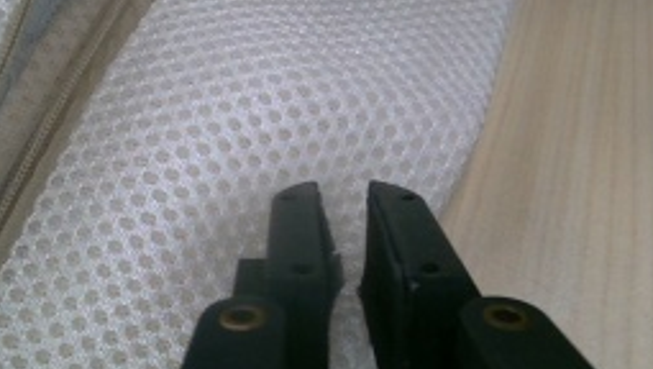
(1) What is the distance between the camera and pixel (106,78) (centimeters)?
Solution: Maybe 13.0 centimeters.
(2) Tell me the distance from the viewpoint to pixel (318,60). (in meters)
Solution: That's 0.139 meters.
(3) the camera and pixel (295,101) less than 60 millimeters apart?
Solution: No.
